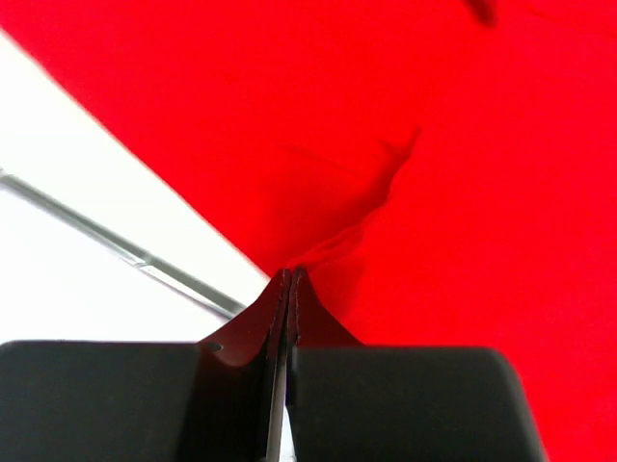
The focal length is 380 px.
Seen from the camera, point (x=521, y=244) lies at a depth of 18.1 centimeters.
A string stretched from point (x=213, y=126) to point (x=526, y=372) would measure 21.0 centimeters.
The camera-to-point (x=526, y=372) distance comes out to 20.4 centimeters.
